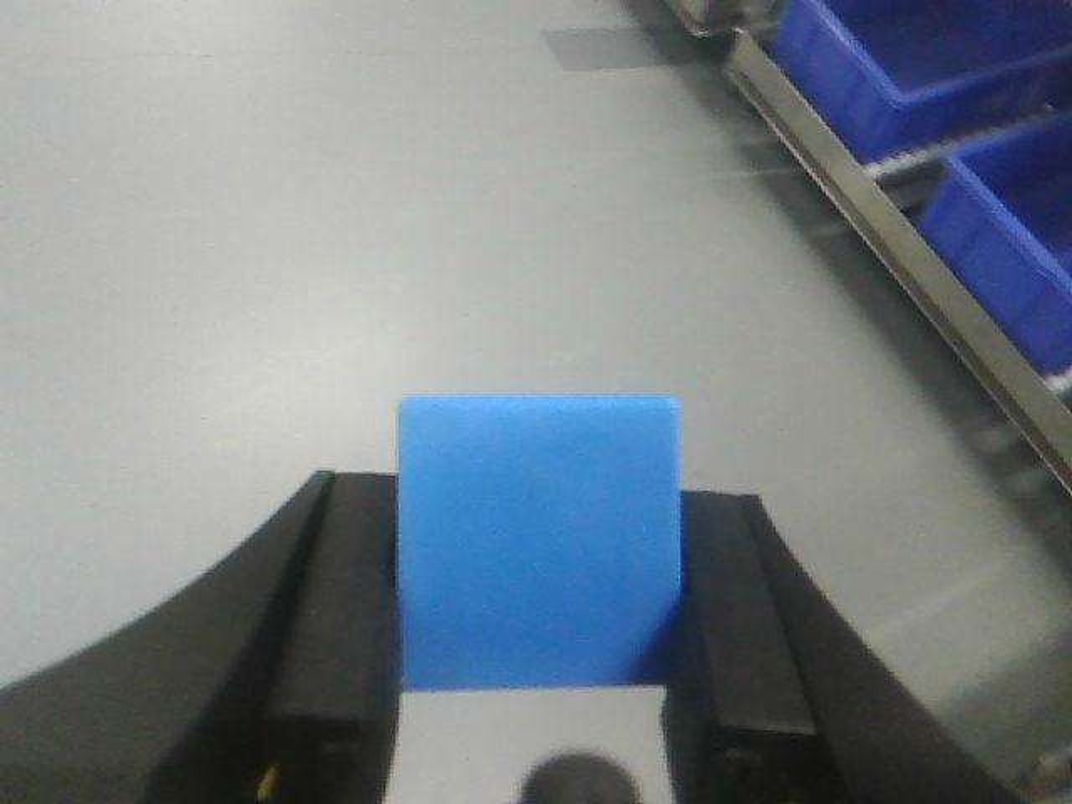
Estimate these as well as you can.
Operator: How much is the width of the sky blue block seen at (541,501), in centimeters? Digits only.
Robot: 4
